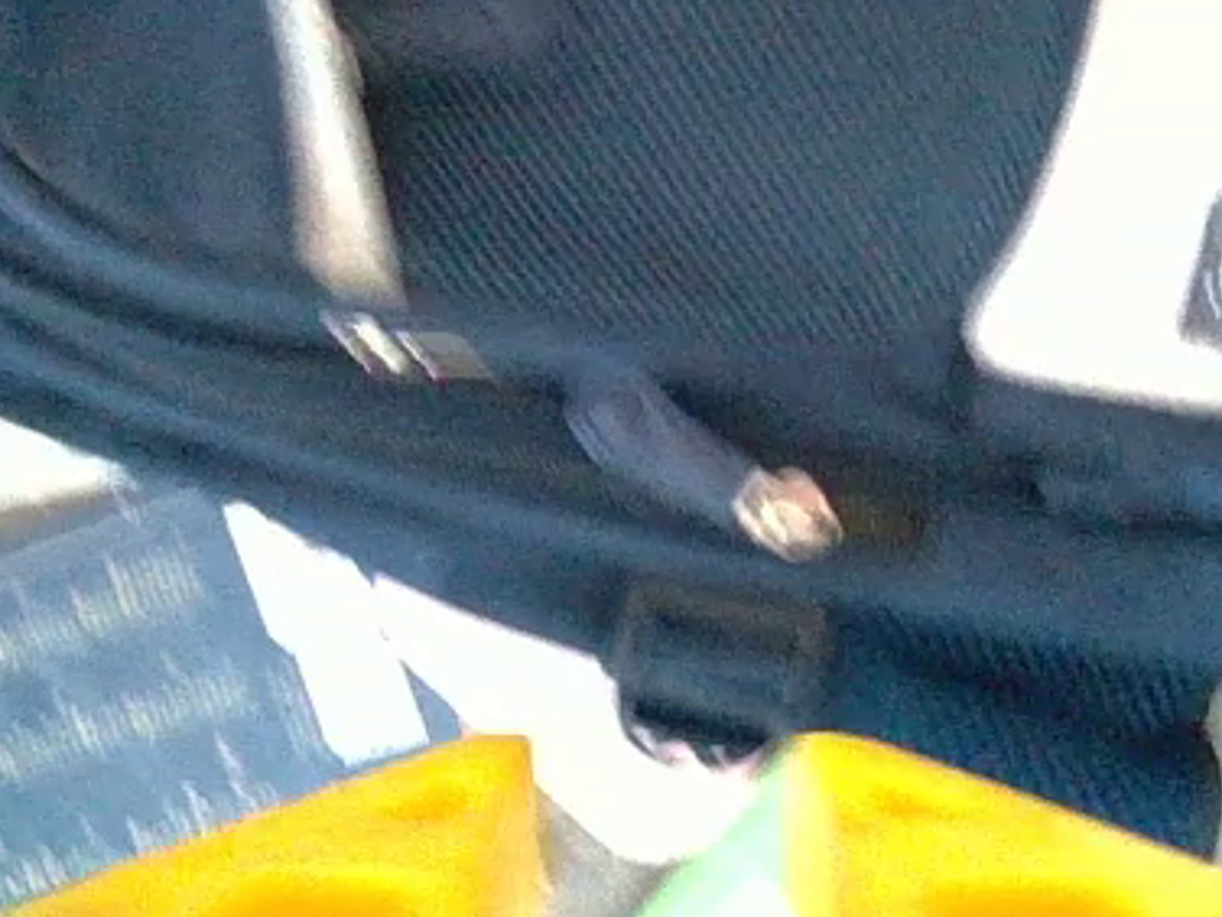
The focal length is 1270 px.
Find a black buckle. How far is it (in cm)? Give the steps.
Pixel: (716, 674)
Edge pixels: (608, 664), (821, 693)
Size in pixels = sqrt((821 - 608)^2 + (693 - 664)^2) = 215 px
Real size ≈ 3.6 cm
Distance from the camera = focal length * real size / size in pixels = 1270 * 3.6 / 215 = 21.3 cm
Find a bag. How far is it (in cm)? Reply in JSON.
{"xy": [898, 258], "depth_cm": 19.0}
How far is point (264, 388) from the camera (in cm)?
18.2
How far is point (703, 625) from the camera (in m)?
0.21
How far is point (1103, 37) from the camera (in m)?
0.19
